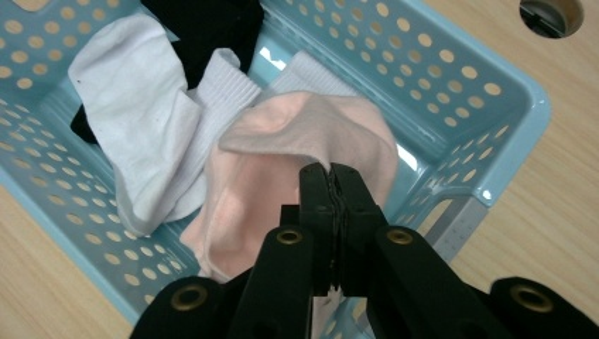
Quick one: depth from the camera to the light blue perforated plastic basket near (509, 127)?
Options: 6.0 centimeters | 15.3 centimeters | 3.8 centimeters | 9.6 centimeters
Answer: 15.3 centimeters
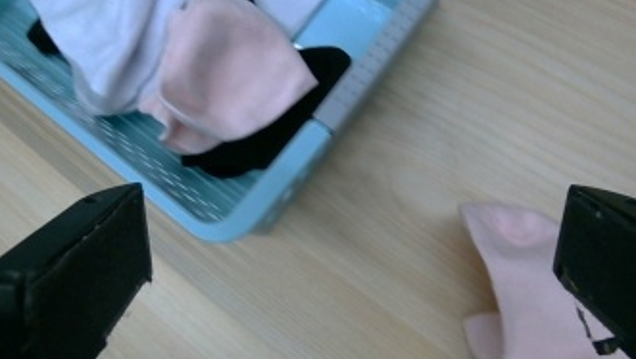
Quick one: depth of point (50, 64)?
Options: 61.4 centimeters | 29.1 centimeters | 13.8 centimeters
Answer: 29.1 centimeters
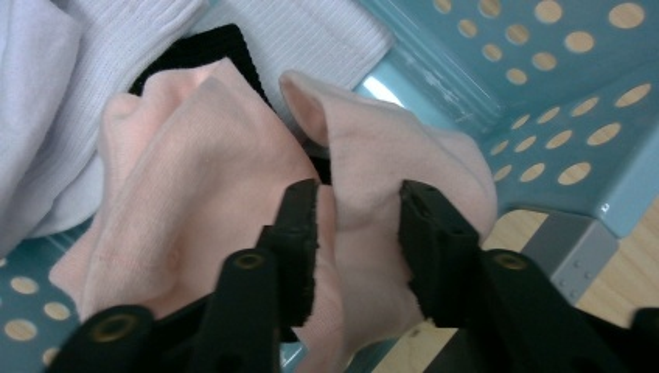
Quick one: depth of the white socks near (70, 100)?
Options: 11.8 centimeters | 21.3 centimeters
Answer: 11.8 centimeters
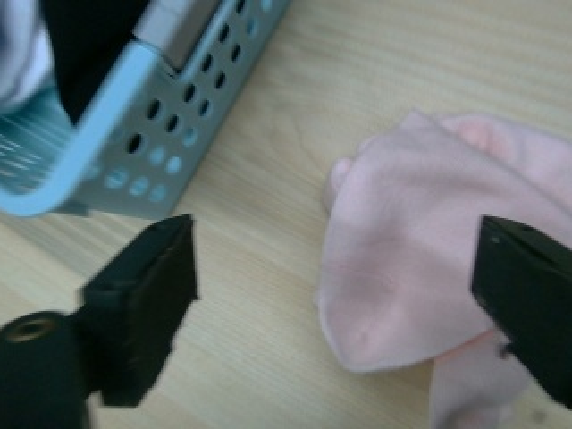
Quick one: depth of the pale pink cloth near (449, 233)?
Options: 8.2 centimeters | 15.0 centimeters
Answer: 15.0 centimeters
